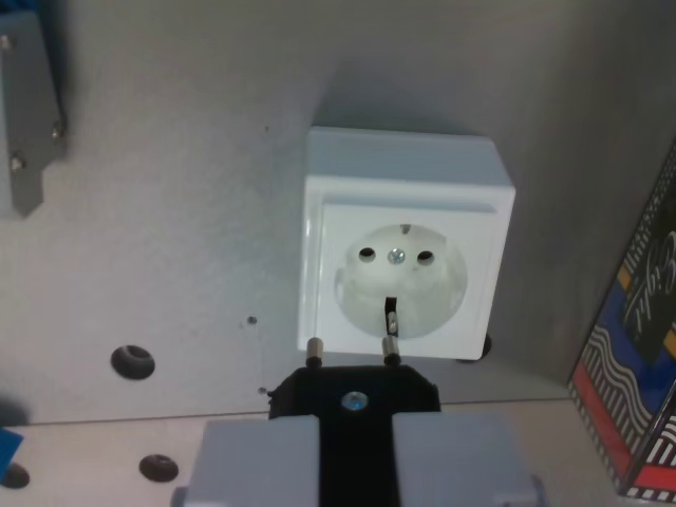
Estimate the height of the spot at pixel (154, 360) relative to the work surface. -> 0.0 cm.
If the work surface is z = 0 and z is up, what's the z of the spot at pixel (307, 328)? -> 4.7 cm.
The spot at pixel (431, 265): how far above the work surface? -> 3.3 cm.
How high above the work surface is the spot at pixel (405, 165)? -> 3.3 cm.
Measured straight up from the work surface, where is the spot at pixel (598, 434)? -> 3.4 cm.
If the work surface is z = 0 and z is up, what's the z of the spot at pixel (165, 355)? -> 0.0 cm.
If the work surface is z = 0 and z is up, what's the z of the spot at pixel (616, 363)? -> 2.5 cm.
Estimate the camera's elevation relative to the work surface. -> 21.2 cm.
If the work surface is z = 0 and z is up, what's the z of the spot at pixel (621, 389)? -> 3.5 cm.
